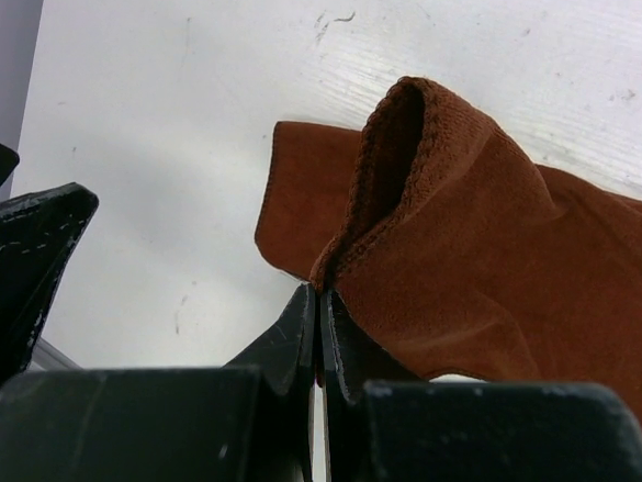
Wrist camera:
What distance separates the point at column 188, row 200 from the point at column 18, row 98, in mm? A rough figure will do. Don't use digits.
two hundred fifty-eight millimetres

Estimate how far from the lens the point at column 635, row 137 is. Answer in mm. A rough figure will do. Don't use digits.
two hundred sixty-six millimetres

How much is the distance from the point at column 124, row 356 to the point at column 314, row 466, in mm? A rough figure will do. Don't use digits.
four hundred fourteen millimetres

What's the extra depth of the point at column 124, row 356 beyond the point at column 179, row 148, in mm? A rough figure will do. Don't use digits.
sixty-five millimetres

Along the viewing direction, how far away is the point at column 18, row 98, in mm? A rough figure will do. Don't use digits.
four hundred seventy-seven millimetres

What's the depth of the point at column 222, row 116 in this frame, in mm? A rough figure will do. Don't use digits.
three hundred seventy-three millimetres

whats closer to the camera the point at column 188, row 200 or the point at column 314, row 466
the point at column 314, row 466

